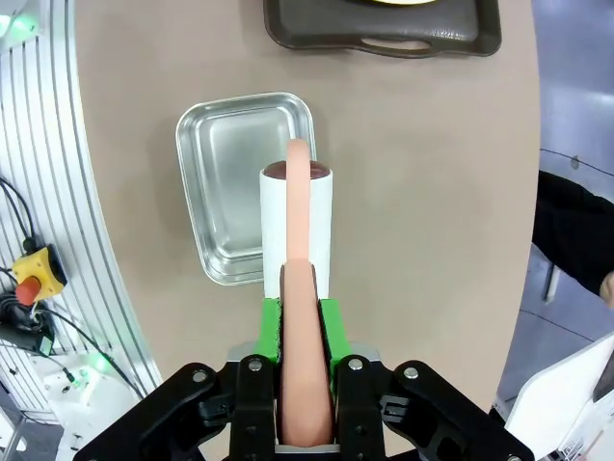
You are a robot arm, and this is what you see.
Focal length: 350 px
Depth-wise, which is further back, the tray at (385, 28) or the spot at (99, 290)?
spot at (99, 290)
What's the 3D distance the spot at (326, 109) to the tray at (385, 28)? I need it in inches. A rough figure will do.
5
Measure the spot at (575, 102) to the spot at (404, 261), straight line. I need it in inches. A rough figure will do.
65
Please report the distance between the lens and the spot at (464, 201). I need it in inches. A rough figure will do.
17
